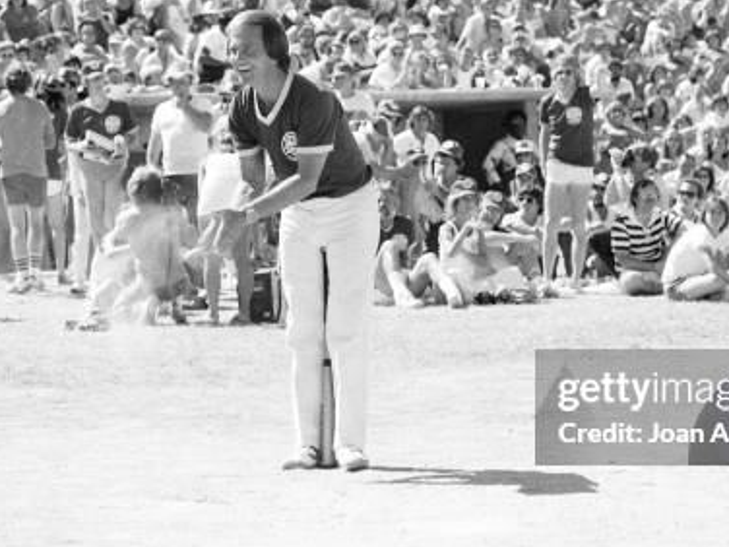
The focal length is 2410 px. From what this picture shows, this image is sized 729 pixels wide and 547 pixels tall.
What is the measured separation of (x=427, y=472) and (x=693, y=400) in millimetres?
1414

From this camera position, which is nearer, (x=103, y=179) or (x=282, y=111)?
(x=282, y=111)

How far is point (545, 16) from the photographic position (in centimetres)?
2841

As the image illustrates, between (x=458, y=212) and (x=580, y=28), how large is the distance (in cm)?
959

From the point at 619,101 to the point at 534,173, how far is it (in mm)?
4378

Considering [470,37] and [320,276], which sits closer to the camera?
[320,276]

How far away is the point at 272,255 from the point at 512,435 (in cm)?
818

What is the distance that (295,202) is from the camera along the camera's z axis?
9487 millimetres

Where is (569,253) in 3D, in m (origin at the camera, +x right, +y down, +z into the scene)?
(1.84, -0.18, 21.60)

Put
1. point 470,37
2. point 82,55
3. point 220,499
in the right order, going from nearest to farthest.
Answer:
point 220,499 < point 82,55 < point 470,37

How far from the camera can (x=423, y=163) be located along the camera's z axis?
20369 millimetres

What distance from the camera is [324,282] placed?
9.69 meters

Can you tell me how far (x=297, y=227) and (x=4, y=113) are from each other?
9747 mm

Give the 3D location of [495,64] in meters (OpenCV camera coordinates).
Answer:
(1.41, -2.24, 25.86)

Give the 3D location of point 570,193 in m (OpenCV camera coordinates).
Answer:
(1.68, -0.65, 19.51)

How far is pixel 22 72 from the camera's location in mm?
19094

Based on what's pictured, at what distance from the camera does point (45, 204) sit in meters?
19.7

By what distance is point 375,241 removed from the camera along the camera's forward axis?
31.7 feet

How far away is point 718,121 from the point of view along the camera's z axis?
24070 mm

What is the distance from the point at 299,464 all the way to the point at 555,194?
32.5 feet

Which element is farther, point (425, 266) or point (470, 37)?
point (470, 37)

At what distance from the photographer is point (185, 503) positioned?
9.12 m

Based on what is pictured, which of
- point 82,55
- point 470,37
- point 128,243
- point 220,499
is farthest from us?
point 470,37
